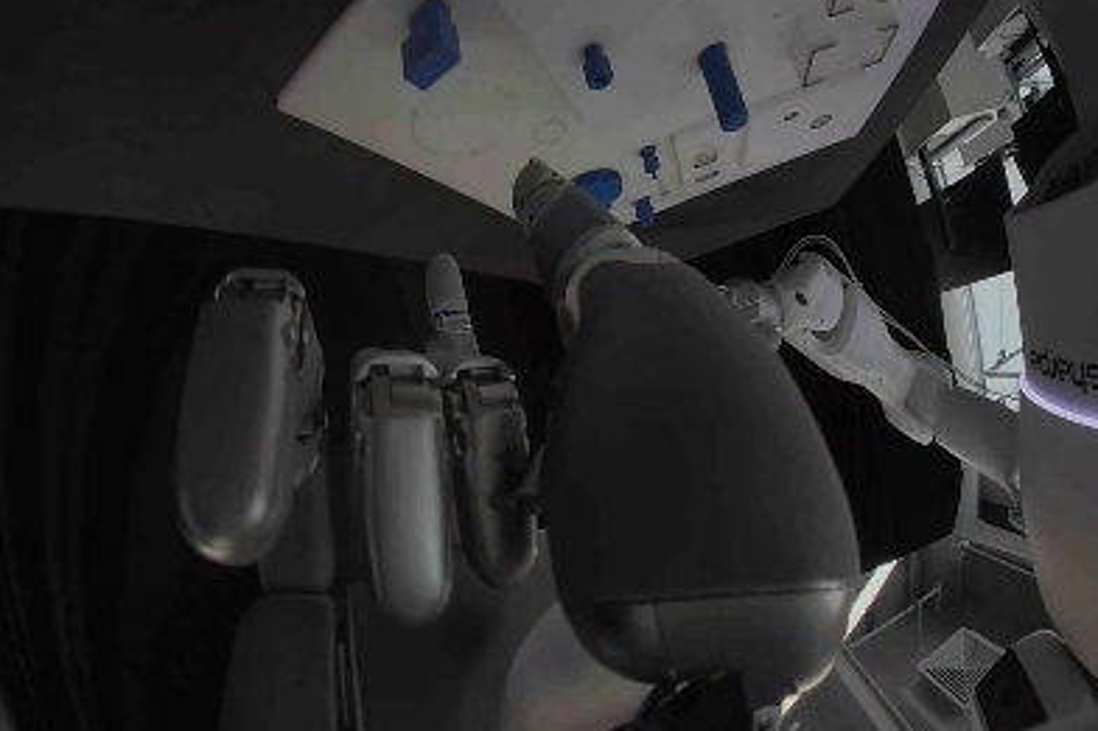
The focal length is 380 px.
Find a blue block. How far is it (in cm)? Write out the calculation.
Location: (429, 49)
Edge pixels: (425, 5), (434, 83)
Size in pixels = √((434 − 425)² + (83 − 5)²) = 79 px
Real size ≈ 2.8 cm
Depth = focal length × real size / size in pixels = 380 × 2.8 / 79 = 13.5 cm
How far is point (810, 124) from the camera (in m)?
0.282
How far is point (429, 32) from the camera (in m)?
0.127
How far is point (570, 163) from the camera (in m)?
0.289
